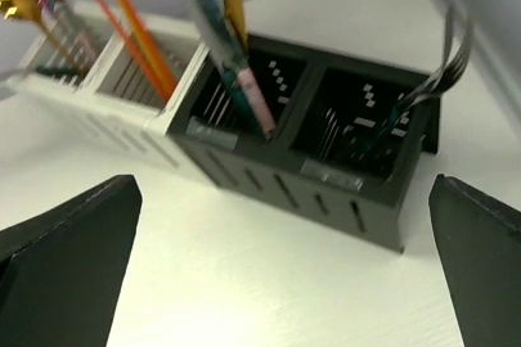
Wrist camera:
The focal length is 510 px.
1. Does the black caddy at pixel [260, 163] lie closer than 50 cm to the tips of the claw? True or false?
true
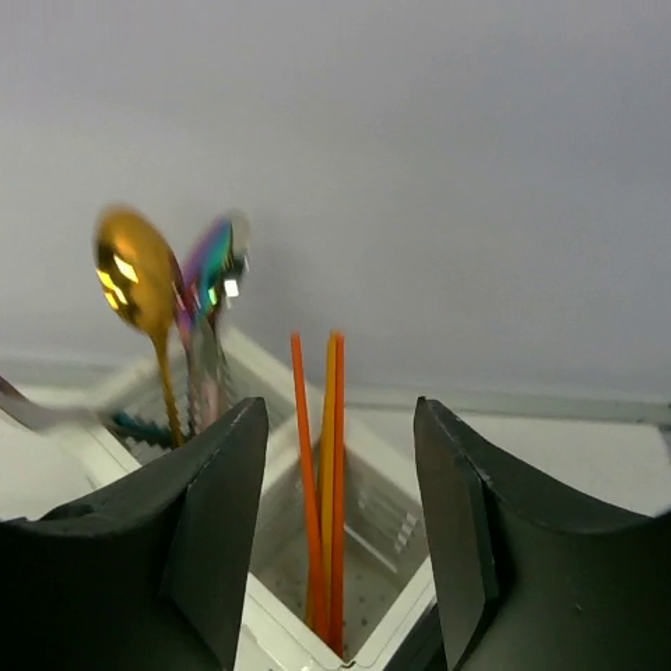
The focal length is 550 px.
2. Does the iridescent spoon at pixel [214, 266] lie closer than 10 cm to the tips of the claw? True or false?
false
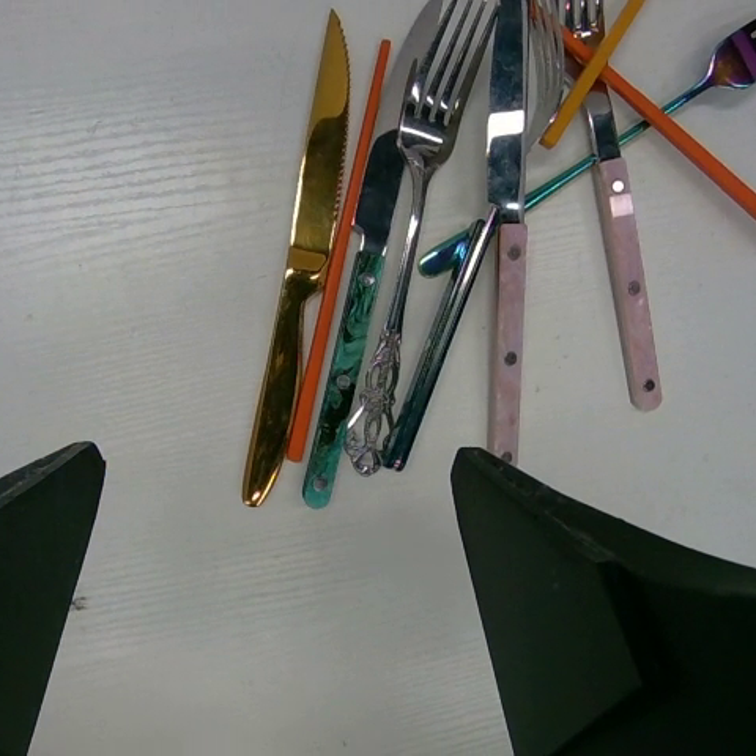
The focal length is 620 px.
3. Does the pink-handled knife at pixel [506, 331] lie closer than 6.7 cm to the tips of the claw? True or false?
false
